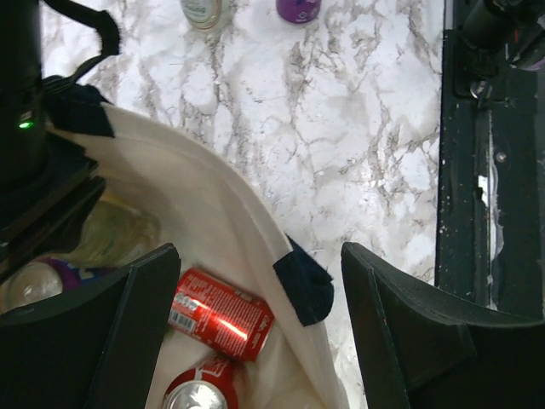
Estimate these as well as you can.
The lateral correction needed for the bottle near (209, 16) is to the left.
Measured along the approach axis, the fingertips are short of the bottle near (209, 16) by 16 inches.
To center on the purple can near (294, 14), the arm must translate right.
